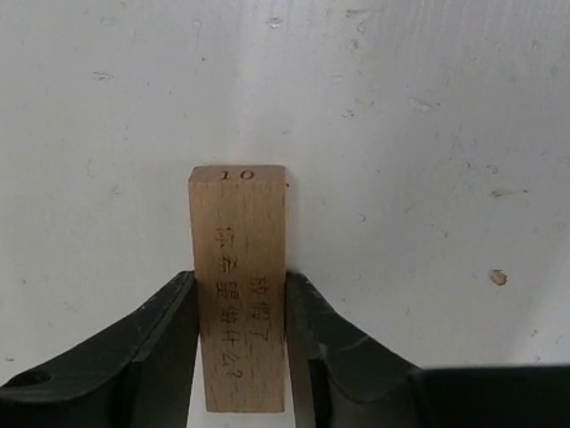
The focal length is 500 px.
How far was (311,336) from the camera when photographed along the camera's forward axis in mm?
95

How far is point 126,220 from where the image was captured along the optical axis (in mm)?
151

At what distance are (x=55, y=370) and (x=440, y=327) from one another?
0.109 m

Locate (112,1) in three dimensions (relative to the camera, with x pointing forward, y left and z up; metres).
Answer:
(0.126, 0.044, 0.054)

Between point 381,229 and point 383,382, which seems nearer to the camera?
point 383,382

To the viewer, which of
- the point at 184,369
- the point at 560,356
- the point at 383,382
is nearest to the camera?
the point at 383,382

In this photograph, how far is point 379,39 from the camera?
0.120 meters

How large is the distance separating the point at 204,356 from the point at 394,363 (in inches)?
3.17

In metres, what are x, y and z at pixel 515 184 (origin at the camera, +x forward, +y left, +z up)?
(0.128, -0.057, 0.007)

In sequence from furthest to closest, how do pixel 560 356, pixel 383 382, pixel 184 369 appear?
1. pixel 560 356
2. pixel 184 369
3. pixel 383 382

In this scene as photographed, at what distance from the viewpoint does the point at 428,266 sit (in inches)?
5.54

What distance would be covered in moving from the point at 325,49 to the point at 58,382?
0.093m

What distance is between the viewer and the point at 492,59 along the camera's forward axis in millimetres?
118

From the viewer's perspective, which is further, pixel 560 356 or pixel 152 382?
pixel 560 356

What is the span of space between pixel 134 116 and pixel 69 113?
0.020 meters

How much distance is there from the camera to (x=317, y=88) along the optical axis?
0.127m

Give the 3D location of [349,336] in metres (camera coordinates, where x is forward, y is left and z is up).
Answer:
(0.094, -0.012, -0.023)

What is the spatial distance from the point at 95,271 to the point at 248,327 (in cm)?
5.6

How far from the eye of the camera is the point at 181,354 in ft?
0.397

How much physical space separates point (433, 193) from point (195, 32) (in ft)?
0.240

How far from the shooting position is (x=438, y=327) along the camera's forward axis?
0.148 meters

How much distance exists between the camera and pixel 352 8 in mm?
118

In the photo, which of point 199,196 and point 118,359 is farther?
point 199,196
